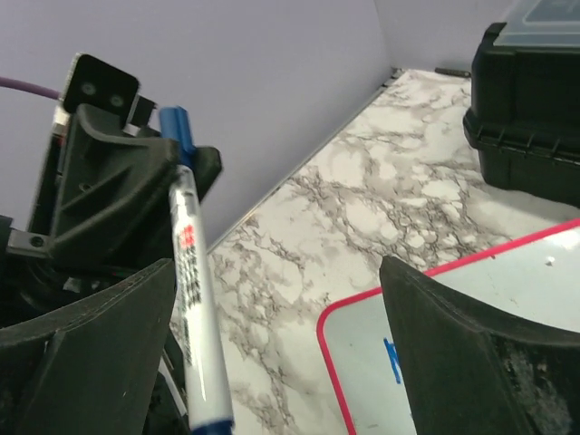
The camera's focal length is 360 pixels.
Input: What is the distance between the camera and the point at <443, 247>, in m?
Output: 0.478
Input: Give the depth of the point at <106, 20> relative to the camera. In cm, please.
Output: 47.9
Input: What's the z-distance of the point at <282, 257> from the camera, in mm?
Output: 587
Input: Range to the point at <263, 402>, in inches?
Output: 17.8
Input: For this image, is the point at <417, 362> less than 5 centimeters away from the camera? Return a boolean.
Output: false
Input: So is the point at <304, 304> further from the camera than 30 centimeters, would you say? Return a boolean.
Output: true
